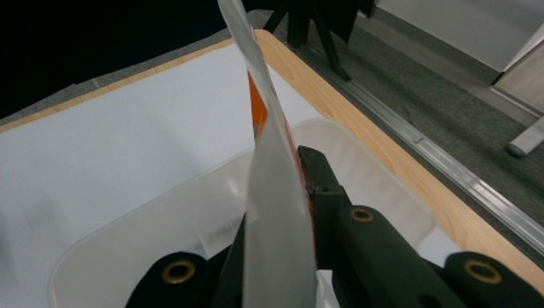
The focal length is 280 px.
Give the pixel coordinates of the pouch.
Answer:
(272, 212)

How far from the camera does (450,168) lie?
107.5cm

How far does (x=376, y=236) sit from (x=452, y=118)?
140.0cm

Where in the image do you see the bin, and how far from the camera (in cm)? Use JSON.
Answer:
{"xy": [128, 225], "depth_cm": 20.1}

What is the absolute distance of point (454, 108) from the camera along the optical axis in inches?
49.17

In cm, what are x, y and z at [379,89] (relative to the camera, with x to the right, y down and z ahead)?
(51.0, -30.6, 131.9)

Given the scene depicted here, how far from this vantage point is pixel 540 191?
1.024 m

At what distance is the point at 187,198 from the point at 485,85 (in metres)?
1.599

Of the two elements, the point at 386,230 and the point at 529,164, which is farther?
the point at 529,164

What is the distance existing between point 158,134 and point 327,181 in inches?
12.15

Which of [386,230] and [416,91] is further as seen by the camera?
[416,91]

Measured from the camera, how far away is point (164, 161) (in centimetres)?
32.5

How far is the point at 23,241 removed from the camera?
10.65 inches

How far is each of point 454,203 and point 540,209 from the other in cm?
100.9

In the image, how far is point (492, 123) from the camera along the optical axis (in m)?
1.199

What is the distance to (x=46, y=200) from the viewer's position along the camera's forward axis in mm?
295

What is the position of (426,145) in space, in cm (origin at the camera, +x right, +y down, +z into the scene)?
(63.4, -3.3, 113.6)

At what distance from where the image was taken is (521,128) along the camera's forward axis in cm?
118.5

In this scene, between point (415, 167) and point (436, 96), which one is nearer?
point (415, 167)
